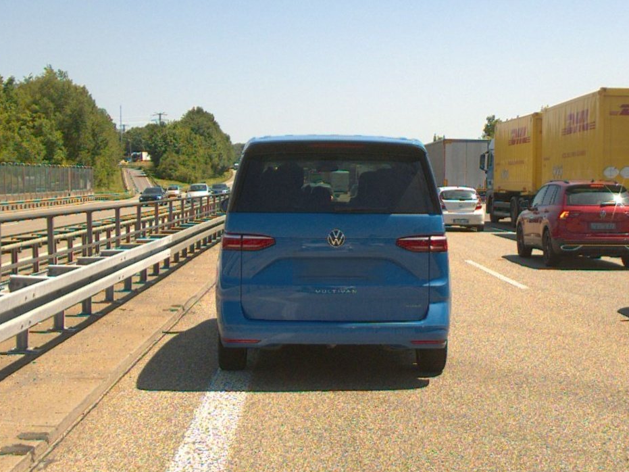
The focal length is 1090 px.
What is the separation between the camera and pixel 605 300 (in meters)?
14.8

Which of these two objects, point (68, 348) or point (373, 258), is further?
point (68, 348)

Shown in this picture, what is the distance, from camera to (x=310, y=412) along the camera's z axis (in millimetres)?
7801

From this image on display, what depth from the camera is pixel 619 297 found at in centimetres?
1525

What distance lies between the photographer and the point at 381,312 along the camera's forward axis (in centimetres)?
840

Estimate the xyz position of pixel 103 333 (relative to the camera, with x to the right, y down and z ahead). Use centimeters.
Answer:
(-203, 89, 1061)

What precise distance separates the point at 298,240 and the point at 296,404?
1.21 metres

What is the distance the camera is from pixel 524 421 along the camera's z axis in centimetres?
724

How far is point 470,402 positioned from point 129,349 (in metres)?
3.26

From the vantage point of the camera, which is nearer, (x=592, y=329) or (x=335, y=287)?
(x=335, y=287)

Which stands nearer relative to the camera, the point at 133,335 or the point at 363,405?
the point at 363,405

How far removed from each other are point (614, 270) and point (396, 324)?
41.6ft

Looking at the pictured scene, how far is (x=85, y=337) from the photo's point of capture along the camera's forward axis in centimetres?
1034

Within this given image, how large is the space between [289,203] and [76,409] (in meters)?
2.27

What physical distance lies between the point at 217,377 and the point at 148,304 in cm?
462

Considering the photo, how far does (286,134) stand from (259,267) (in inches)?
43.9

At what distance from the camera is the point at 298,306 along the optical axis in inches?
330

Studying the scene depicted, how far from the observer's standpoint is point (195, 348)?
33.6ft

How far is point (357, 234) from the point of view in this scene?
8.37m

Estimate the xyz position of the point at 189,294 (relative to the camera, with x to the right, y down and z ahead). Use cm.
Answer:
(-164, 73, 1439)

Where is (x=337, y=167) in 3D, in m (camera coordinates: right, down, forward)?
(0.18, -0.51, 8.43)

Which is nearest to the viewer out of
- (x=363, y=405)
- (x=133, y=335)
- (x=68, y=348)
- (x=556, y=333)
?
(x=363, y=405)

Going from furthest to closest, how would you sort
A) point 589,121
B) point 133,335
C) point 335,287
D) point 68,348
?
point 589,121
point 133,335
point 68,348
point 335,287
